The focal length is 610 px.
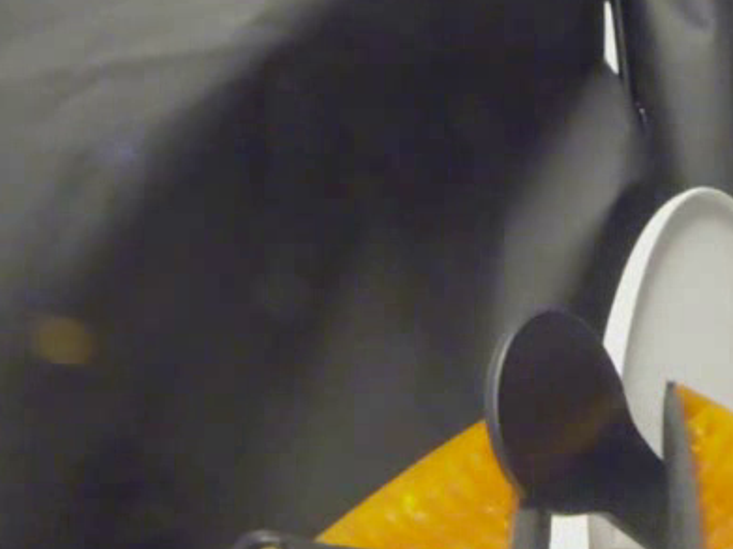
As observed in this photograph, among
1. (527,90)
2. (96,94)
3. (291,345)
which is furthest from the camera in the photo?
(527,90)

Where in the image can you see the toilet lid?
(718, 315)

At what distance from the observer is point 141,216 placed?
28.3 cm

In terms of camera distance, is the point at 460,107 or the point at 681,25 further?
the point at 681,25

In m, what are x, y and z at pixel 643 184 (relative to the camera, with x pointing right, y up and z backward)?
(0.244, 0.089, -0.497)

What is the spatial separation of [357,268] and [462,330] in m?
0.093

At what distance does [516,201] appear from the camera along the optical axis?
0.441 meters

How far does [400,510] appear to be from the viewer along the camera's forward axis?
0.103 meters

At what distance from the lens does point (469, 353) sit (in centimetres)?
40.7

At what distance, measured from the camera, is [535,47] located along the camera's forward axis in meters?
0.431

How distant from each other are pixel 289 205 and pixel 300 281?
0.155 ft

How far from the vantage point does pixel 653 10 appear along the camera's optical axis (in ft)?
1.569

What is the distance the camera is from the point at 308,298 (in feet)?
1.124

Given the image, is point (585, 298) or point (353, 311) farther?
point (585, 298)

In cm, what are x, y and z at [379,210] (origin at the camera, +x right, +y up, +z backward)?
(0.8, 4.3, -36.7)

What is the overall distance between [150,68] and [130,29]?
2.8 centimetres

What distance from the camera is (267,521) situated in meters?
0.346

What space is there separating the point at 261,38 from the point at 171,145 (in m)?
0.075
